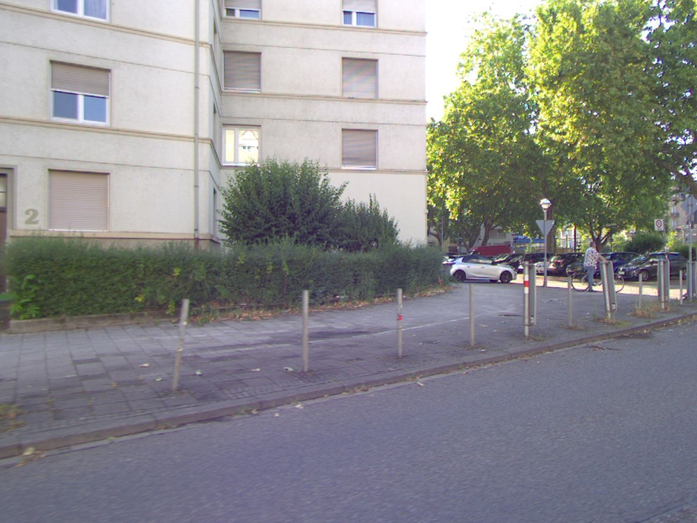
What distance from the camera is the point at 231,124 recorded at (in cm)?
2329

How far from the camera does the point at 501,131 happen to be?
46.6 metres

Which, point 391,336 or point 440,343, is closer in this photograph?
point 440,343

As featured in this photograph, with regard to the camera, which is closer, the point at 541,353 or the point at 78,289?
the point at 541,353

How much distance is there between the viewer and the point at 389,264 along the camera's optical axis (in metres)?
15.5

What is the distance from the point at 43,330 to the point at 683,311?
13.0 meters

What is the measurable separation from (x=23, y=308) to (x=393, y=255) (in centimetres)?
932

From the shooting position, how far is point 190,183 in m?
17.6

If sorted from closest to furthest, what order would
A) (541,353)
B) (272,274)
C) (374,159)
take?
(541,353) → (272,274) → (374,159)

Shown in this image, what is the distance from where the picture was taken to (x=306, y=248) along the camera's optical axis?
13065mm

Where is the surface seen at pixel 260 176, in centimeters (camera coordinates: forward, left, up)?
(1446, 232, 217)

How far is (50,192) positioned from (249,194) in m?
5.97

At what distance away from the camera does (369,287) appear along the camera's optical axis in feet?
47.6

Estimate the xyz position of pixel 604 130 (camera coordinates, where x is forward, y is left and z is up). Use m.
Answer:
(26.00, -12.22, 5.99)

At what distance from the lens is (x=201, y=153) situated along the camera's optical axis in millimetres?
17757

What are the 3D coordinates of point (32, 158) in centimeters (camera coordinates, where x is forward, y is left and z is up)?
(1541, 883, 277)

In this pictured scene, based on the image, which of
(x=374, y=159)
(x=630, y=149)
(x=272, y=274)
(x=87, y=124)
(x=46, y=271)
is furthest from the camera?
(x=630, y=149)

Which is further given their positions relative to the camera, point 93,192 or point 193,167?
point 193,167

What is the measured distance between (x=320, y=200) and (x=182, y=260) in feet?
17.0

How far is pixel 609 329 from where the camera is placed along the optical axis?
1004cm

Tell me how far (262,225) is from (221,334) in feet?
20.1

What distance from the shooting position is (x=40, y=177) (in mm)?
15523

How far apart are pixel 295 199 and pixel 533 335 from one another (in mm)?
7533
